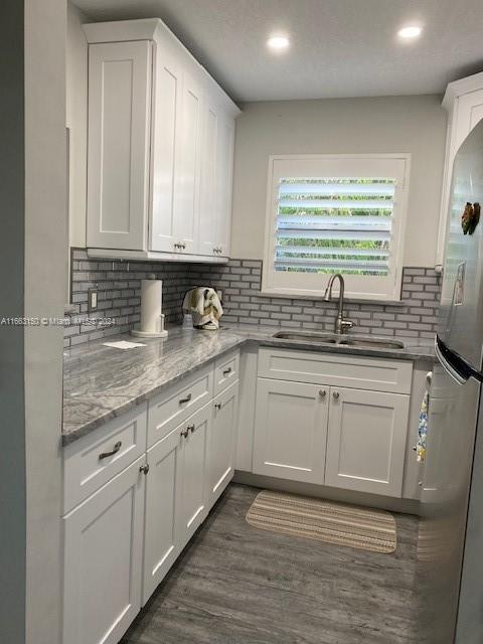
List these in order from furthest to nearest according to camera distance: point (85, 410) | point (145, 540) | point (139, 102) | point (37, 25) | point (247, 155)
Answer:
point (247, 155)
point (139, 102)
point (145, 540)
point (85, 410)
point (37, 25)

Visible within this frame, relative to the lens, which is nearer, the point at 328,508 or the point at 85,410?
the point at 85,410

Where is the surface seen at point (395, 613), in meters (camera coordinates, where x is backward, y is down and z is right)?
(-2.08, 1.23, 0.65)

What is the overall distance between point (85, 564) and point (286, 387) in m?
1.79

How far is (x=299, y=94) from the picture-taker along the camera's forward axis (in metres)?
3.26

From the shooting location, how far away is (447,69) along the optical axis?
275 cm

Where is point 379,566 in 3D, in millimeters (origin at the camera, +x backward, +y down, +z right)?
(-2420, 1196, 678)

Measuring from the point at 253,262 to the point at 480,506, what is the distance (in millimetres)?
2792

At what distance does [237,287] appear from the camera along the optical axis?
11.9 feet

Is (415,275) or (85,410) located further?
(415,275)

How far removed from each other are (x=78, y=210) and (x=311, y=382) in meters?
1.63

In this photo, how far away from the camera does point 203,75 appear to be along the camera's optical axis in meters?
2.74

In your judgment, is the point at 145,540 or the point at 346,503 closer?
the point at 145,540

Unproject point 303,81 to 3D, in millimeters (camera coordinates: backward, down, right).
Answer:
(-3021, -1475, 379)

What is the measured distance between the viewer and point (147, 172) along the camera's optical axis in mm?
2305

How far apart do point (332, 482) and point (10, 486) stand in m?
2.25

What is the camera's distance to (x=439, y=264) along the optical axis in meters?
3.11

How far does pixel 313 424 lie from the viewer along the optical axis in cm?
302

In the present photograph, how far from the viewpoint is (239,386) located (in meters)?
3.10

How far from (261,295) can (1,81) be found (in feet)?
8.62

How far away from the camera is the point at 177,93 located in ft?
8.18

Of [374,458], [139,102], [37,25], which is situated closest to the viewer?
[37,25]

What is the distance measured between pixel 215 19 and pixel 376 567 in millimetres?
2720
